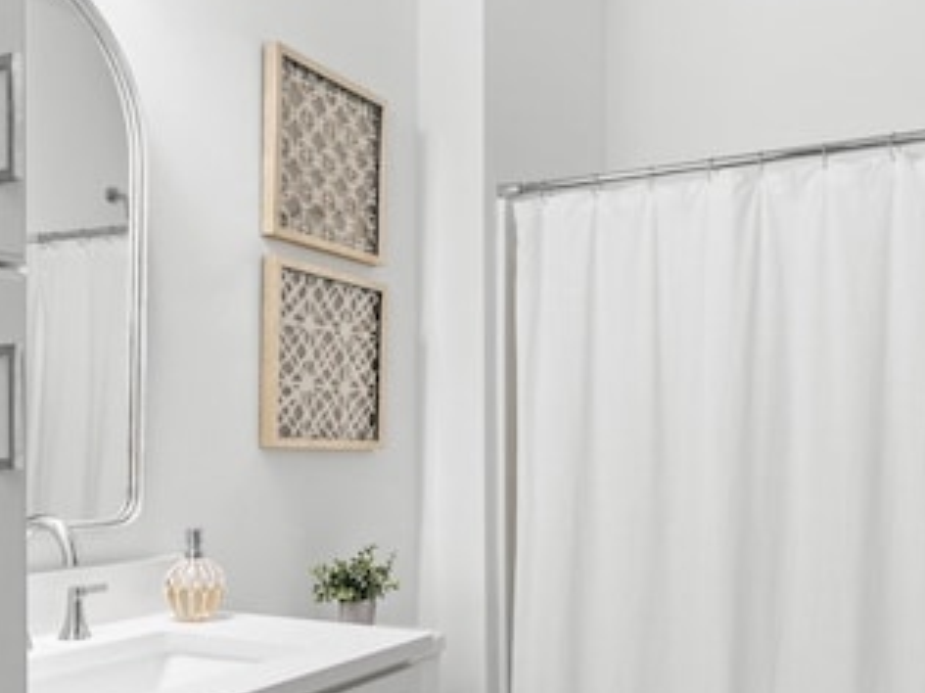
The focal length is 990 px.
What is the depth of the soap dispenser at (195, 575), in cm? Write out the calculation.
Edges: (195, 527), (195, 623)
Real size: about 16.2 cm
Apparent size = 623 - 527 = 96 px
Distance = focal length * real size / apparent size = 990 * 16.2 / 96 = 167.1 cm
